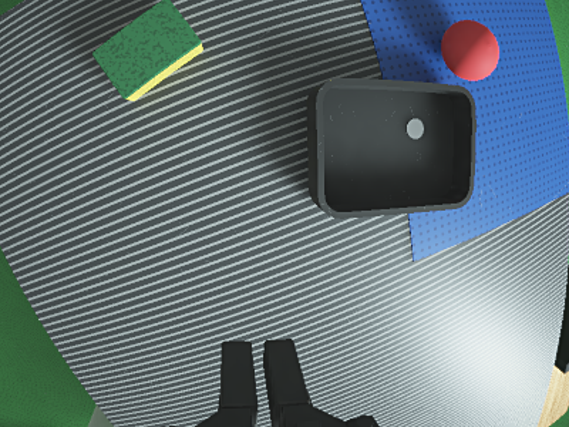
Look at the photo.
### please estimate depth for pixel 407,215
Looks like 39.1 centimetres.

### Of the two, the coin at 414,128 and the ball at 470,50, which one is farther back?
The coin is further.

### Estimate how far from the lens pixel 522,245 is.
It's about 44.3 centimetres away.

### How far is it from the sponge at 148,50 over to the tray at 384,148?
Best guess: 25.4 centimetres.

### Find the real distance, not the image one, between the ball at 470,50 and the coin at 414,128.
They're about 10.5 centimetres apart.

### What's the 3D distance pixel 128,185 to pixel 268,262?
About 16.7 centimetres, straight-line.

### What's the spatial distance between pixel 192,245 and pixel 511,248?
Best guess: 43.4 centimetres.

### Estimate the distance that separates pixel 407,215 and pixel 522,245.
approx 22.5 centimetres

